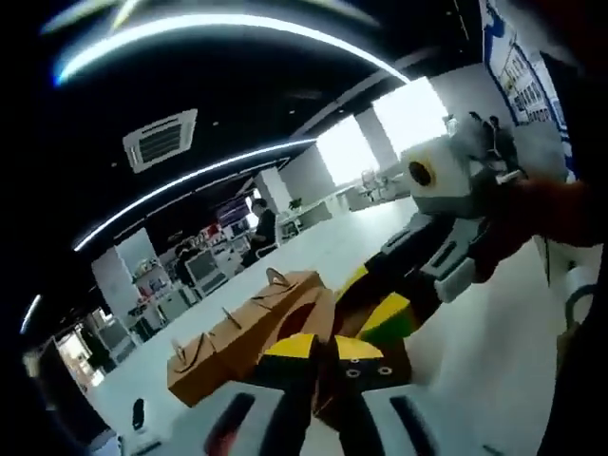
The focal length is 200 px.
How far is the surface at (x=211, y=286) from where the picture was taken?
Around 2.28 m.
Distance of the surface at (x=342, y=121) from the lens?
It's 4.21 m away.
need distance the surface at (x=342, y=121) to the surface at (x=236, y=257)
Looks like 3.94 m.
From the camera, how far is the surface at (x=172, y=115)?
That's 1.31 m.
camera to the surface at (x=473, y=356) distance pls
Estimated at 0.13 m.
